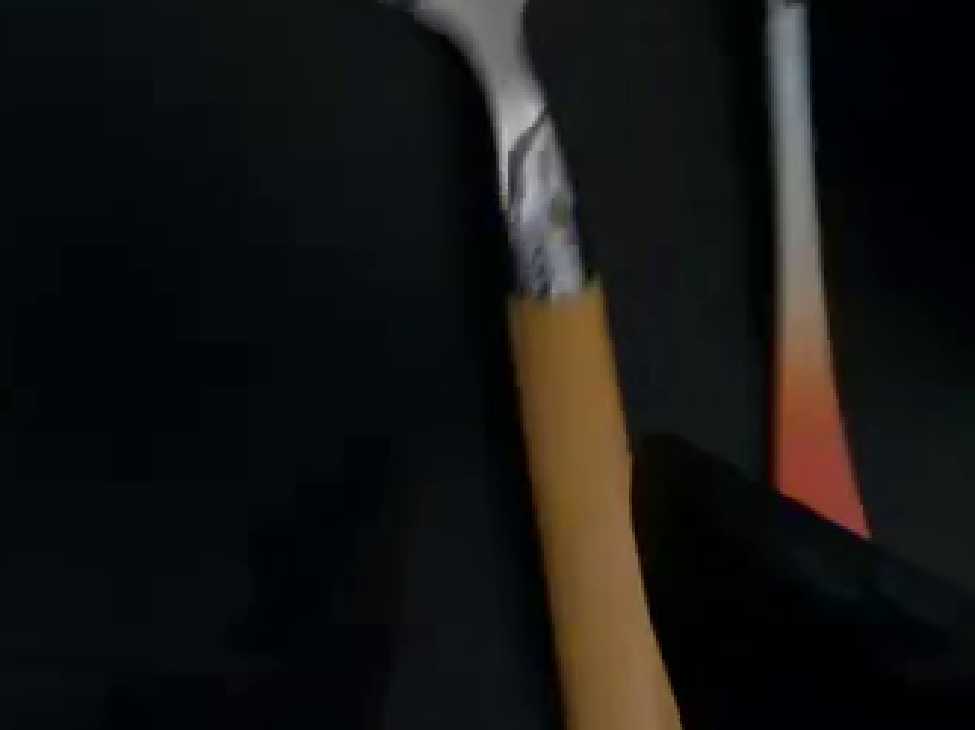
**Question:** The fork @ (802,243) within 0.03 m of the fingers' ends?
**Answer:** No.

